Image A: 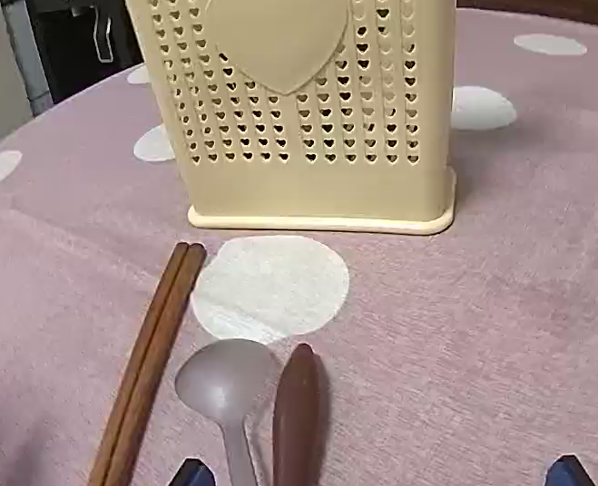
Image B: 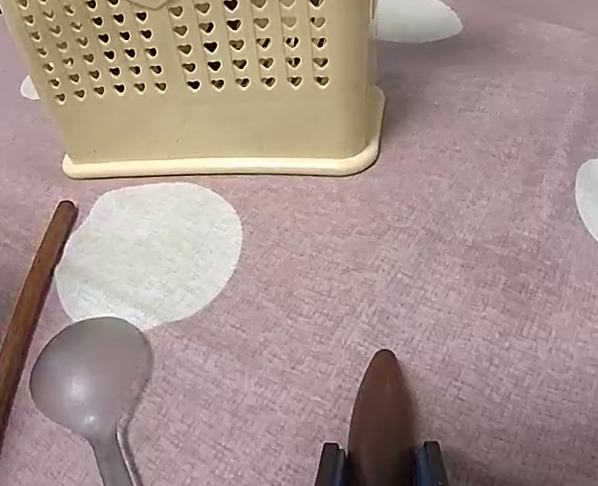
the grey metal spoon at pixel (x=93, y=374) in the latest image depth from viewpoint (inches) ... 6.0
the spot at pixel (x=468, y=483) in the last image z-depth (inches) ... 4.6
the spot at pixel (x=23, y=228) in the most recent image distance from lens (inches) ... 8.1
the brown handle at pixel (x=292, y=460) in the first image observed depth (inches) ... 6.3
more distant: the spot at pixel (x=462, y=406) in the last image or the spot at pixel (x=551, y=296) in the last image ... spot at pixel (x=551, y=296) in the last image
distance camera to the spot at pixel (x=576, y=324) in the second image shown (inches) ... 5.7
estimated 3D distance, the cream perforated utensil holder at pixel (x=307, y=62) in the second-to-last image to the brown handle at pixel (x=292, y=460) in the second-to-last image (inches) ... 5.8
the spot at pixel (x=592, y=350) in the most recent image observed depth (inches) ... 5.4
